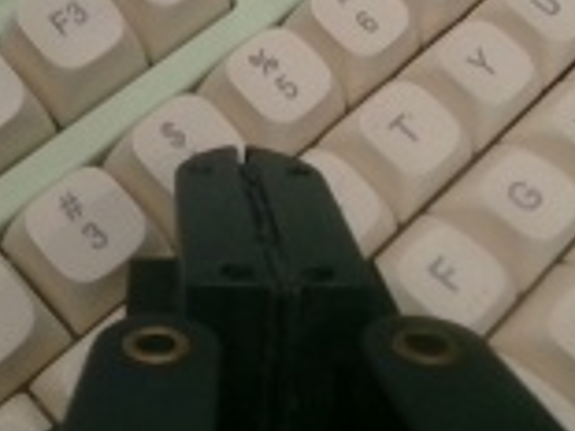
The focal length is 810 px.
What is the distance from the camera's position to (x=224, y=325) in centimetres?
7.6

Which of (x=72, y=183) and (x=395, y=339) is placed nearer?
(x=395, y=339)

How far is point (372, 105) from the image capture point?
127mm

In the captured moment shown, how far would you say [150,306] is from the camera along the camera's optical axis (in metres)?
0.08

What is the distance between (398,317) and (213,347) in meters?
0.02

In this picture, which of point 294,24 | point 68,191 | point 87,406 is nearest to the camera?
point 87,406

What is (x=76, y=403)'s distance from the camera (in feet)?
0.21

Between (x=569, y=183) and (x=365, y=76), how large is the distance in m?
0.03

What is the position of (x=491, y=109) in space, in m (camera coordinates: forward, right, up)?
(0.132, 0.031, 0.017)

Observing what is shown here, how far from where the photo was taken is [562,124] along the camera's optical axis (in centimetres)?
13.3

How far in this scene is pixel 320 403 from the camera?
77 mm

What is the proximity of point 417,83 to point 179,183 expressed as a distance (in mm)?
54

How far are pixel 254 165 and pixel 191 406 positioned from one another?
3.8 cm

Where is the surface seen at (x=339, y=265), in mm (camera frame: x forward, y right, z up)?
(79, 5, -5)

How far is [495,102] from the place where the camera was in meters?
0.13

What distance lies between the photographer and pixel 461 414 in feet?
0.21

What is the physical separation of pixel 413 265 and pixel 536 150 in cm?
2.9

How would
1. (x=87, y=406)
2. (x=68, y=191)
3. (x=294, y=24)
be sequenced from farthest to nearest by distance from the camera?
(x=294, y=24) > (x=68, y=191) > (x=87, y=406)

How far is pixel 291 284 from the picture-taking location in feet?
0.25

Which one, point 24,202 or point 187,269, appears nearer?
point 187,269

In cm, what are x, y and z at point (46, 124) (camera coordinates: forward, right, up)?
(11.8, -3.7, 1.4)

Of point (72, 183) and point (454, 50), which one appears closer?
point (72, 183)
